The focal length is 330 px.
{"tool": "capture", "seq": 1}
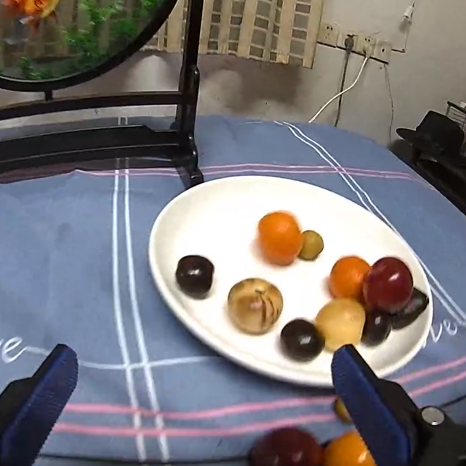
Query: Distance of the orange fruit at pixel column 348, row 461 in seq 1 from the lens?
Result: 140mm
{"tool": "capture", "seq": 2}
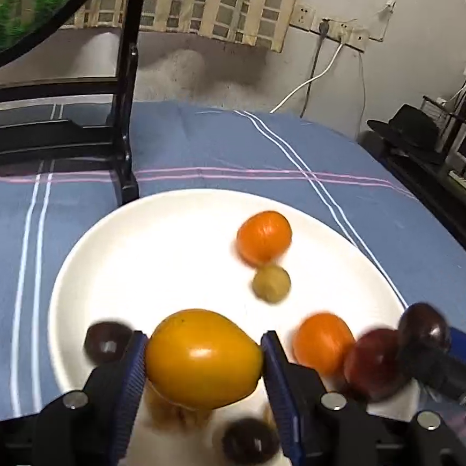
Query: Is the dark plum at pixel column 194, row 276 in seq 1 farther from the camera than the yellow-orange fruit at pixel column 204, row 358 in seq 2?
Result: Yep
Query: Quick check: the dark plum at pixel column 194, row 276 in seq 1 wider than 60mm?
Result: Nope
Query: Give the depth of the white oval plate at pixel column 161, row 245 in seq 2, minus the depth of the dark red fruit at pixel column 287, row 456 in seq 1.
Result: 114mm
